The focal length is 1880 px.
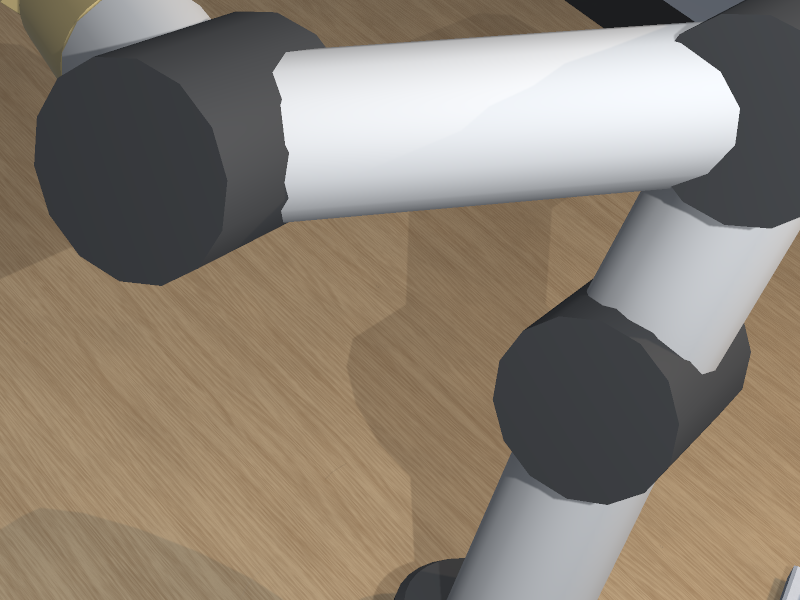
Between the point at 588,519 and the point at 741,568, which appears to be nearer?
the point at 588,519

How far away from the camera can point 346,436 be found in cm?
110.0

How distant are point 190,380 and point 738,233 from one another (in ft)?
1.367

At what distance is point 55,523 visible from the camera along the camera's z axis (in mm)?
951

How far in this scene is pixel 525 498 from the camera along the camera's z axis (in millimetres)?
871

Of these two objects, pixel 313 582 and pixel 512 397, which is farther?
pixel 313 582

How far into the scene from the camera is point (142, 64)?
0.677 metres

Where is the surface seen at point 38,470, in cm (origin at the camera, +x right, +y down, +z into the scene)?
(-18.9, 8.9, 98.2)

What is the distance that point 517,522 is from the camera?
876 millimetres

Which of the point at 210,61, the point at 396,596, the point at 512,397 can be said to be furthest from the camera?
the point at 396,596

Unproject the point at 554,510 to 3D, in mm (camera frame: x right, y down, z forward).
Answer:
(71, 97, 863)

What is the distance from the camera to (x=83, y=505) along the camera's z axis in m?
0.970

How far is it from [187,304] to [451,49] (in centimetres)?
46.7

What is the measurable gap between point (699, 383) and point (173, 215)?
10.31 inches

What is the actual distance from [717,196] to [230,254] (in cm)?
53.1

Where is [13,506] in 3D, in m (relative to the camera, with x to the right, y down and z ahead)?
(-0.195, 0.104, 0.951)

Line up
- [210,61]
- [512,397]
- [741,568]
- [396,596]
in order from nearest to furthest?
[210,61], [512,397], [396,596], [741,568]

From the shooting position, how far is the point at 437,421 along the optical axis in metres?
1.146

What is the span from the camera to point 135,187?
69.6 cm

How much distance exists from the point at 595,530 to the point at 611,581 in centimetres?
20.7

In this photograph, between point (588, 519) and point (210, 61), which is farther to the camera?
point (588, 519)

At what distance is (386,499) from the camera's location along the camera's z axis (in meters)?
1.060

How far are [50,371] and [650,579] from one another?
36.1 centimetres
